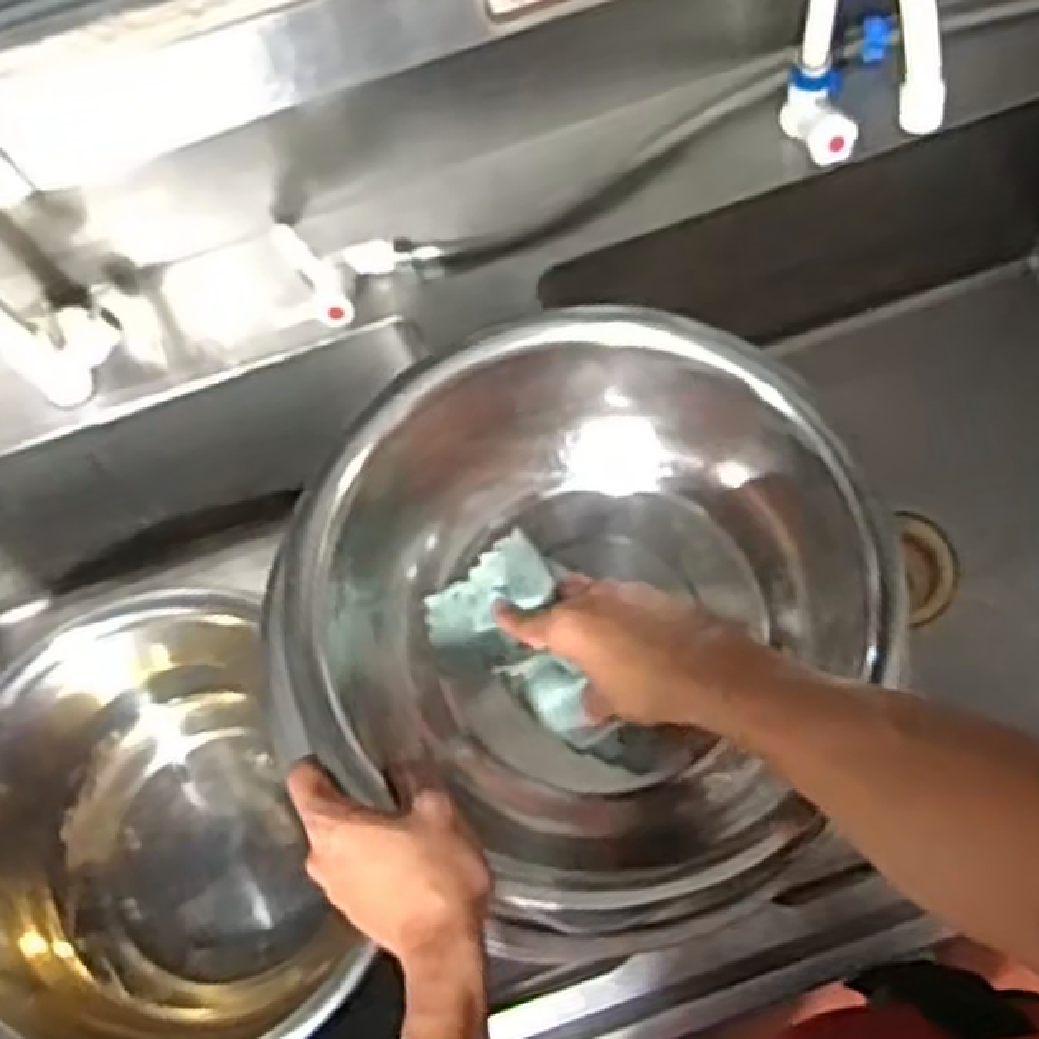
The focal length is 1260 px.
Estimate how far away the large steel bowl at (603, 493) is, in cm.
74.8
